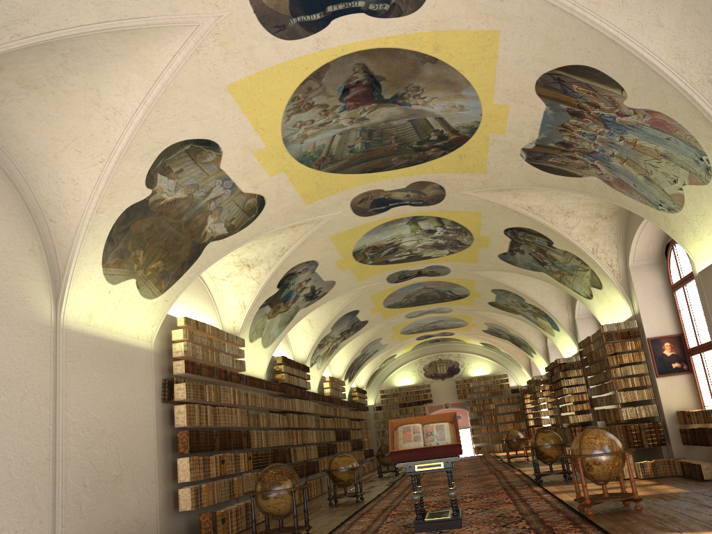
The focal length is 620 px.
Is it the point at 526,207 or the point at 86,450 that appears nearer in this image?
the point at 86,450

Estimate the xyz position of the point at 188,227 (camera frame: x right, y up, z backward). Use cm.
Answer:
(-337, 104, -1242)

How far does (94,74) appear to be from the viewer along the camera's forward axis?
8517 millimetres

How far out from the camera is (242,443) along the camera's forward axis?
16.0 m

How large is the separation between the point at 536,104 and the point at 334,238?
782 cm

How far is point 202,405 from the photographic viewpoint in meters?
15.0

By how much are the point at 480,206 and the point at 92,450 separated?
10.8 meters

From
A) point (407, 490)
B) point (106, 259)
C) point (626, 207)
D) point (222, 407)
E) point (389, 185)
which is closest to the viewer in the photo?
point (106, 259)

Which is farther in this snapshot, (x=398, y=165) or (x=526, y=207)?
(x=526, y=207)

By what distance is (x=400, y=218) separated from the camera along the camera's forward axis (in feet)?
56.4

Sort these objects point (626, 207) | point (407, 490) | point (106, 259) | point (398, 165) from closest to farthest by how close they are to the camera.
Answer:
point (106, 259), point (626, 207), point (398, 165), point (407, 490)

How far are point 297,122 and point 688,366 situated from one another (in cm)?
1136

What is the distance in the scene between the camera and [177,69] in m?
8.78

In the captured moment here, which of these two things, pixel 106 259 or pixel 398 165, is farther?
pixel 398 165

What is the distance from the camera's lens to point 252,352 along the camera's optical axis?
19143mm

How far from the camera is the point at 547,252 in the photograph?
59.1 feet

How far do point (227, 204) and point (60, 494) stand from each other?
6.13 meters

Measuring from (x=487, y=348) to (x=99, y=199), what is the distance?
113 feet

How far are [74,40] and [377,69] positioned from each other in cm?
460

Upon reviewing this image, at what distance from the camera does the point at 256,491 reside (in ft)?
37.4

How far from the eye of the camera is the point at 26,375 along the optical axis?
30.3 ft

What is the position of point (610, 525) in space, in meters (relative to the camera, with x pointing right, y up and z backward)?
(3.83, -3.70, -9.28)

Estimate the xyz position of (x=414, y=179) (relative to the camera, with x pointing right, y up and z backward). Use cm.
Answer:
(138, 238, -1460)
